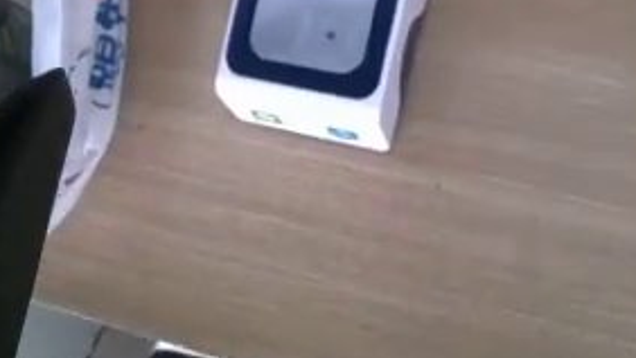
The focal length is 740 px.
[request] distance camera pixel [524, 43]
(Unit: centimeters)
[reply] Close to 41.6 cm.
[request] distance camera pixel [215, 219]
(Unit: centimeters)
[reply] Close to 43.9 cm.
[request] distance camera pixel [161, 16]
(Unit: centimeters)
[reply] Close to 46.6 cm.
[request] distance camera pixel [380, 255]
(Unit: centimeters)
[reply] Close to 41.6 cm.
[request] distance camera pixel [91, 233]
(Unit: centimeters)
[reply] Close to 45.5 cm.
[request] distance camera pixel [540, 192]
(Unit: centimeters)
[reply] Close to 40.3 cm.
